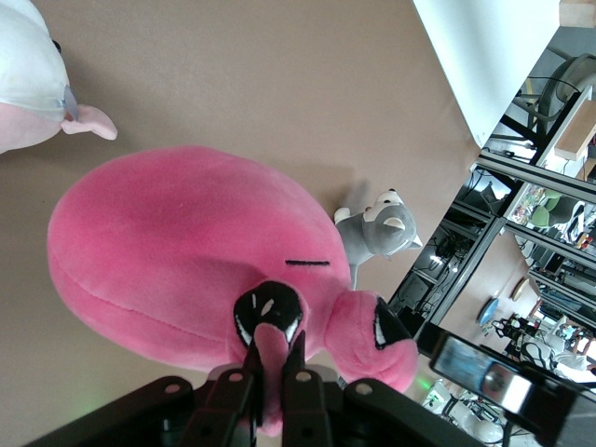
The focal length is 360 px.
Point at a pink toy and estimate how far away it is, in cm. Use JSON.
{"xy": [189, 251], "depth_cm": 19.1}
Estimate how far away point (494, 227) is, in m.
1.63
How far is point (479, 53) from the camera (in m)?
0.86
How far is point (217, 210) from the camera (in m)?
0.20
